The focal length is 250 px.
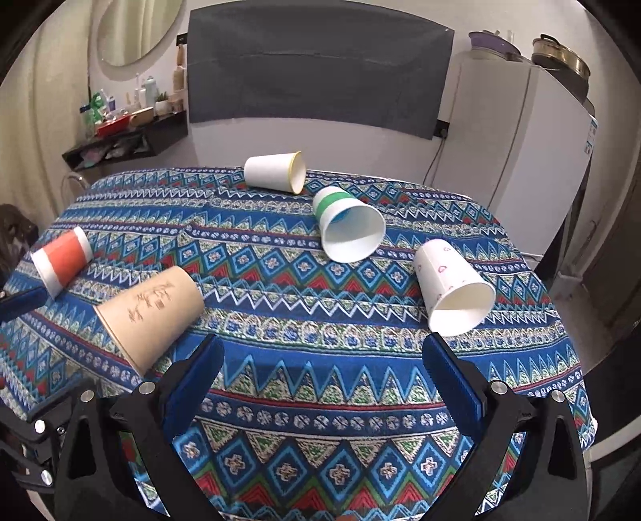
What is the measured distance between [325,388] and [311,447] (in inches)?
1.99

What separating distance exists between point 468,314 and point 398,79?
1041mm

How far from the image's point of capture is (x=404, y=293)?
10.48 inches

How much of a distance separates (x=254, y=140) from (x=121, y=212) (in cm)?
83.9

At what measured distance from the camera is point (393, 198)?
0.418 m

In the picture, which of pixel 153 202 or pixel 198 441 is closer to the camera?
pixel 198 441

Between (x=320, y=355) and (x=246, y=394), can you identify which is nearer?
(x=246, y=394)

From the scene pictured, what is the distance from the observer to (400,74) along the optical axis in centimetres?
77.8

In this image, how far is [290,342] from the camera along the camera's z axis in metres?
0.209

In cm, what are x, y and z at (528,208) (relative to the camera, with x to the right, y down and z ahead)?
(76.7, -21.4, 64.6)

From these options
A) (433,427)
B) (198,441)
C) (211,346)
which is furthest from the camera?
(433,427)

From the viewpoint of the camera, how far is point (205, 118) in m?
0.913

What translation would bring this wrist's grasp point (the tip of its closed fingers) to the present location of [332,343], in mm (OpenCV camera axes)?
(10, 32, 84)

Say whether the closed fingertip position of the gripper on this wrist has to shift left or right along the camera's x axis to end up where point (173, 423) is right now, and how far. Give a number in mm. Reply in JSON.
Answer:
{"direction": "left", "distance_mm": 51}

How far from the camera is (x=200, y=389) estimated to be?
0.083 meters

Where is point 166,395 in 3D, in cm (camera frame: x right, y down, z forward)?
(-5.3, 4.4, 6.4)

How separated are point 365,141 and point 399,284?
958 millimetres

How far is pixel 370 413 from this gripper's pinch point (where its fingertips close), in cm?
9.7

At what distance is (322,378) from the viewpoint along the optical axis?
0.616 ft

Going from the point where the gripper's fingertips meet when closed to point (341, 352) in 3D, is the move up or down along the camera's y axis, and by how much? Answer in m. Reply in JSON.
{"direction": "down", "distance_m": 0.039}

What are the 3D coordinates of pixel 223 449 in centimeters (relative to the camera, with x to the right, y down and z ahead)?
(-7.0, 13.3, 13.3)

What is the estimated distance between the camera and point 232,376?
179 millimetres

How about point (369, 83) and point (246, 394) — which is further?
point (369, 83)

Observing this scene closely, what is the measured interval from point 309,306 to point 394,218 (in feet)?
0.733

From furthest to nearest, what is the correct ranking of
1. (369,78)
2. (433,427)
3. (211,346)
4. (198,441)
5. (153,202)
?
(369,78)
(153,202)
(433,427)
(198,441)
(211,346)

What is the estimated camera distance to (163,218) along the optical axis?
0.327 metres

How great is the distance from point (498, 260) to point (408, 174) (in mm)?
925
